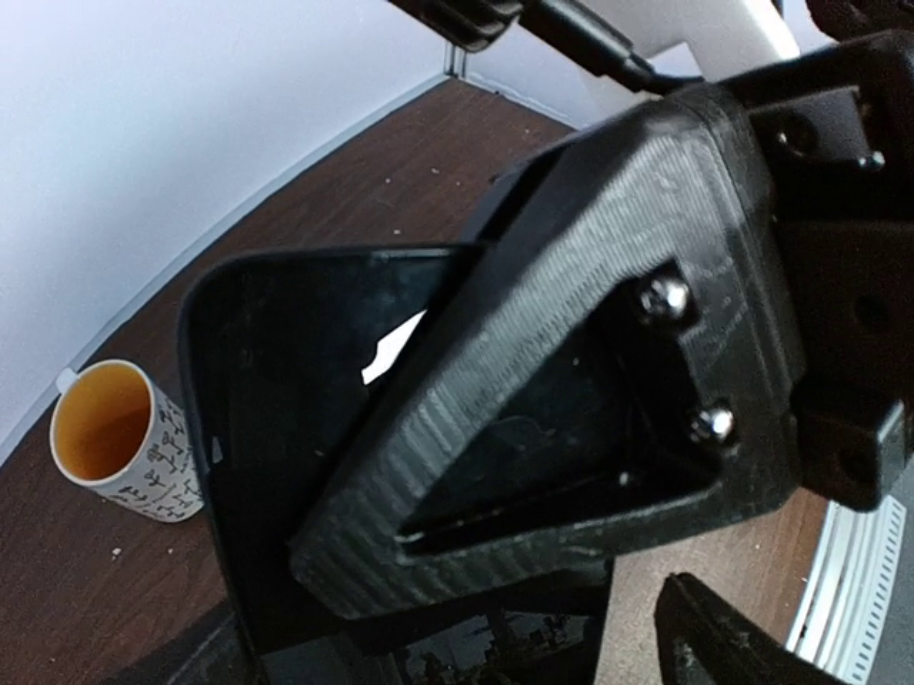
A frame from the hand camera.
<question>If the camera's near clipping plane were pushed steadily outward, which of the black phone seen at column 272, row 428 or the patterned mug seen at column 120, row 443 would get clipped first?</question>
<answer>The black phone</answer>
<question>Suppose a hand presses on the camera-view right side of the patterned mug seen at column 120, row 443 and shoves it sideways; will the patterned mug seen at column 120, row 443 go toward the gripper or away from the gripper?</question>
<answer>Away from the gripper</answer>
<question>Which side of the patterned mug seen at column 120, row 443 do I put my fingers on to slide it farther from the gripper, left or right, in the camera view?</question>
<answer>Right</answer>
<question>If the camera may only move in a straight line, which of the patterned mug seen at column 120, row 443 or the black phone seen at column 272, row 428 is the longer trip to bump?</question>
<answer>The patterned mug</answer>
